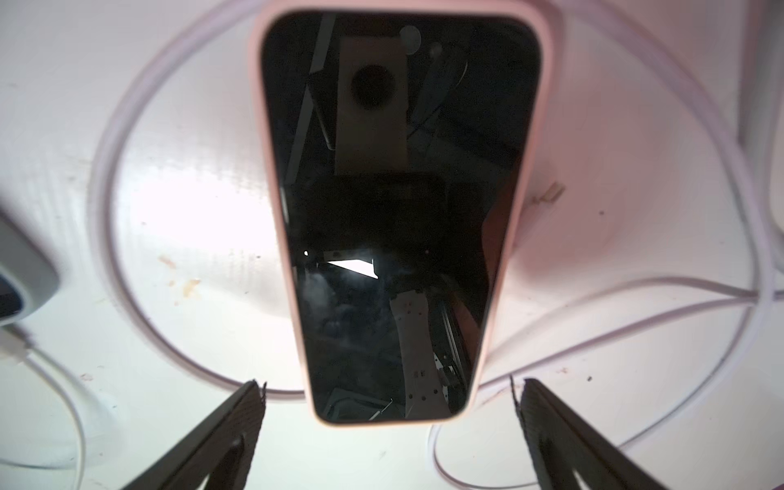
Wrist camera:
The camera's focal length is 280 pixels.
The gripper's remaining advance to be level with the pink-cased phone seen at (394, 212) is 19 millimetres.
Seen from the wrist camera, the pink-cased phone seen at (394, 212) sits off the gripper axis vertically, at 56 millimetres up.
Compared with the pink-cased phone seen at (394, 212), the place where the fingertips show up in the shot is lower.
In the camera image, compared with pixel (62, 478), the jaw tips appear higher.
